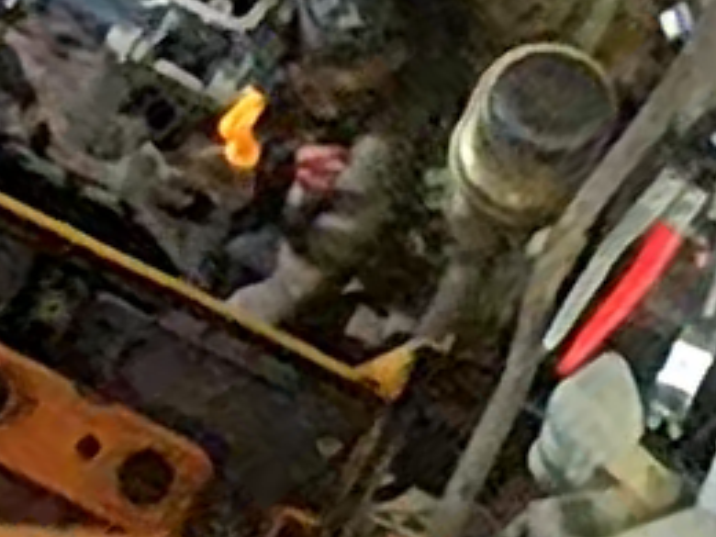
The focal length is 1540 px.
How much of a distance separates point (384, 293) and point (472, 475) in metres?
0.265

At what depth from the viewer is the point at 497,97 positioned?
913 millimetres

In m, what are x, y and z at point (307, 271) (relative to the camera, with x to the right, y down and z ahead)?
(-0.037, 0.002, 1.096)

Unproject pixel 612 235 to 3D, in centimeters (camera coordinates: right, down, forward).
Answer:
(14.2, -1.8, 87.6)

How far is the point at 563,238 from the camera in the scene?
875 mm

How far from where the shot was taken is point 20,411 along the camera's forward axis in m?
0.759

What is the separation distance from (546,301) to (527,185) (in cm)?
7.9

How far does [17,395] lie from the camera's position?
0.761m

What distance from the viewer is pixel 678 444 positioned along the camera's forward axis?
0.896m

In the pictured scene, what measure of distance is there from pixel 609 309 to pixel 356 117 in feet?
0.908

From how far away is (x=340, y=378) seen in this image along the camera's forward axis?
2.562 ft

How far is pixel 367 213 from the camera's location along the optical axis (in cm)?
109.9

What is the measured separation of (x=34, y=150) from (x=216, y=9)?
393 millimetres

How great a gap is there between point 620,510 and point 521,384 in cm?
9.1

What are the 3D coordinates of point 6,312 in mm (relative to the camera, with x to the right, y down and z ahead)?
(-190, 24, 820)

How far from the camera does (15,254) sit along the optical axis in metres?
0.826

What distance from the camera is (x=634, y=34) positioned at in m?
1.065
